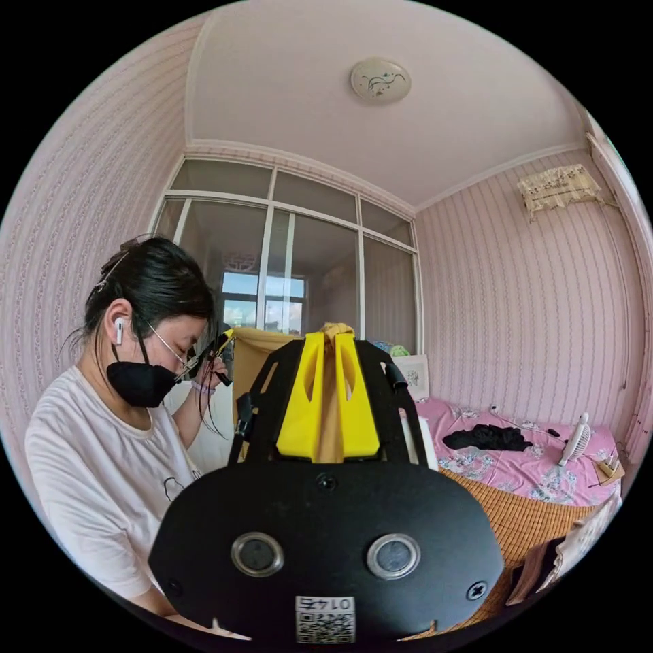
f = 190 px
i need the depth for the spot at pixel x=392, y=207
I need it in m.

2.11

How far does the spot at pixel x=267, y=317 lie from the point of view of this shot (m)?

1.50

So is the spot at pixel x=386, y=345 further from the camera than 3 m, would you say? Reply YES or NO.

NO

